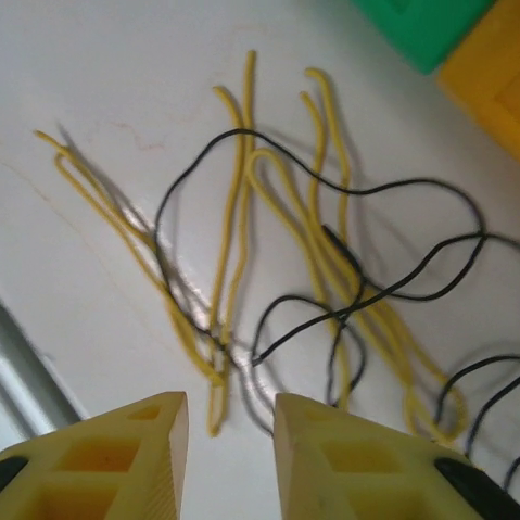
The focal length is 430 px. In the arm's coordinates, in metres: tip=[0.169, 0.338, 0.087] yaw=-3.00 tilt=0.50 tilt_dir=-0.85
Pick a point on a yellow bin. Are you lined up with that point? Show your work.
Yellow bin: at (510, 74)
Going straight down, the gripper lands at: (287, 337)
Gap right in the picture ~ 0.060 m
Gap up in the picture ~ 0.077 m
Picture right, in the arm's axes = (cos(yaw), sin(yaw)) = (cos(-3.00), sin(-3.00)) = (-0.990, -0.141)
Picture up, in the arm's axes = (-sin(yaw), cos(yaw)) = (0.141, -0.990)
Move = gap right * picture right + gap up * picture up = 0.060 * (-0.990, -0.141) + 0.077 * (0.141, -0.990) = (-0.049, -0.085) m
Target = tip + move = (0.169, 0.338) + (-0.049, -0.085) = (0.120, 0.253) m
Length of the move = sqrt((-0.049)**2 + (-0.085)**2) = 0.098 m
Lined up (within 0.02 m)? 0.098 >= 0.02, so no
